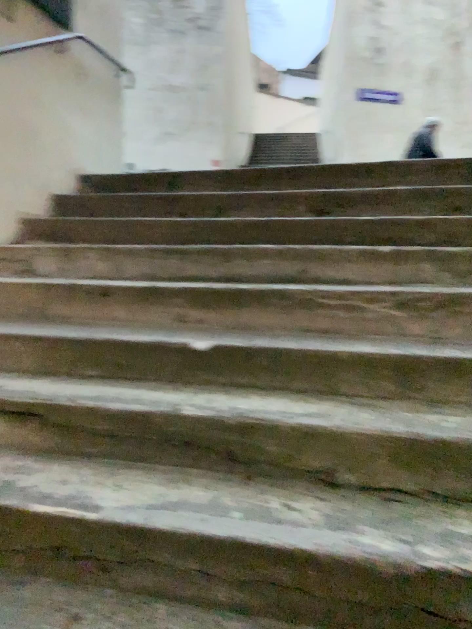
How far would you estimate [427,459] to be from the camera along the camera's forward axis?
4.19 feet

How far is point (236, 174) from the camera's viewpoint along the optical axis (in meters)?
3.03

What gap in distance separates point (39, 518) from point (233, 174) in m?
2.26

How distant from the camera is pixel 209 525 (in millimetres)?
1116

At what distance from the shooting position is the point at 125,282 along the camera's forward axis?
6.86 ft

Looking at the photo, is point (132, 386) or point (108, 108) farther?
point (108, 108)

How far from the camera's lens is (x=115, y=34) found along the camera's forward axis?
3.87 meters

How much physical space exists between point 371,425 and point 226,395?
436 mm

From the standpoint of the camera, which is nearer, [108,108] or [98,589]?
[98,589]

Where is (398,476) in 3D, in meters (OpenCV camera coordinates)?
(0.39, 0.41, 1.26)

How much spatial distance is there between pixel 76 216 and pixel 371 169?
1633 millimetres

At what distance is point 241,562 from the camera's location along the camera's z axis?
1074 millimetres

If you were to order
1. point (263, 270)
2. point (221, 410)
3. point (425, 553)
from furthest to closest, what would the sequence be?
point (263, 270)
point (221, 410)
point (425, 553)

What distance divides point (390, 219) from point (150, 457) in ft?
5.46

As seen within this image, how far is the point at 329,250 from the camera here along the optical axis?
7.58 feet

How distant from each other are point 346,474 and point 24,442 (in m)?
0.90

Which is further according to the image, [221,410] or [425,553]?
[221,410]

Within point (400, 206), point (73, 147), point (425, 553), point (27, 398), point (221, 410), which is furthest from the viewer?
point (73, 147)

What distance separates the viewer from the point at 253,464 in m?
1.37

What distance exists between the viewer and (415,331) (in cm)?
176

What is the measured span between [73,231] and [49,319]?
91cm

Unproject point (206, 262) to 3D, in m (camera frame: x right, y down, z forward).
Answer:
(-0.12, -0.19, 2.30)

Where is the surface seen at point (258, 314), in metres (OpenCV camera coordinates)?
(0.09, 0.03, 1.95)
